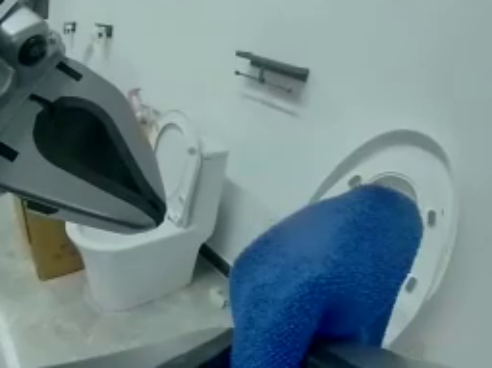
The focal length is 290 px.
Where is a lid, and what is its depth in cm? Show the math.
Pixel: (176, 145)
Edge pixels: (177, 112), (177, 224)
Size in the image = 224 − 112 = 112 px
Real size ≈ 45.4 cm
Depth = focal length × real size ÷ size in the image = 290 × 45.4 ÷ 112 = 117.6 cm
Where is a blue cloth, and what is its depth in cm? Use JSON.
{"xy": [327, 274], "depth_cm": 8.5}
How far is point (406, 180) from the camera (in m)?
0.784
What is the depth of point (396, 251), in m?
0.096
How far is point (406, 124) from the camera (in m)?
0.831
